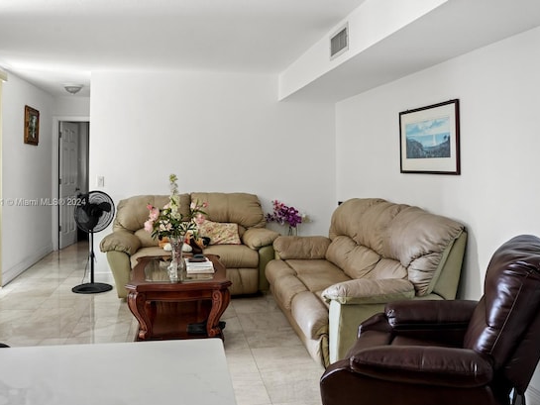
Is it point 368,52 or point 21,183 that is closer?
point 368,52

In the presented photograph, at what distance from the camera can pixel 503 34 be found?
305 centimetres

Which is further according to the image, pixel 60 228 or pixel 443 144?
pixel 60 228

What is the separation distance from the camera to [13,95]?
630 centimetres

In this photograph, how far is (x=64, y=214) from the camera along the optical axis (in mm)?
8652

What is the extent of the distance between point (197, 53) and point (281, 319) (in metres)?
2.57

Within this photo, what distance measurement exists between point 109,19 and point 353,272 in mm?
2609

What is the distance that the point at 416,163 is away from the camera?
430 centimetres

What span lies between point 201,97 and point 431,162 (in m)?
3.10

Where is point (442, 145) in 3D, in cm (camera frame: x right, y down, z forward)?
(121, -40, 388)

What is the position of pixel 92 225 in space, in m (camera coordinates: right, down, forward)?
(-1.83, 0.24, 5.78)

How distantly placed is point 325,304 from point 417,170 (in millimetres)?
1363

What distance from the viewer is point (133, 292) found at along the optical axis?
3.80 m

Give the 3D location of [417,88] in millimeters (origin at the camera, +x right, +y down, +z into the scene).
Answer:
(1150, -888, 4322)

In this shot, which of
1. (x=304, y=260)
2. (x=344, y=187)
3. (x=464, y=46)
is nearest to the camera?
(x=464, y=46)

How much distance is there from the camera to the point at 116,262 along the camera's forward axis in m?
5.16

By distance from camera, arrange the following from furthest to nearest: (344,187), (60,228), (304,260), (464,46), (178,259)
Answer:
(60,228), (344,187), (304,260), (178,259), (464,46)

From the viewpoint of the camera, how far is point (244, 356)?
12.3ft

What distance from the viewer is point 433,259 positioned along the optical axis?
3.38m

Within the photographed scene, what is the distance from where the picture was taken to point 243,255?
5.37m

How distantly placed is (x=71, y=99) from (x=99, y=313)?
452 cm

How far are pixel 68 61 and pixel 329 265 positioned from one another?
10.8 feet

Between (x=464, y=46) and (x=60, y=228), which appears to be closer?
(x=464, y=46)
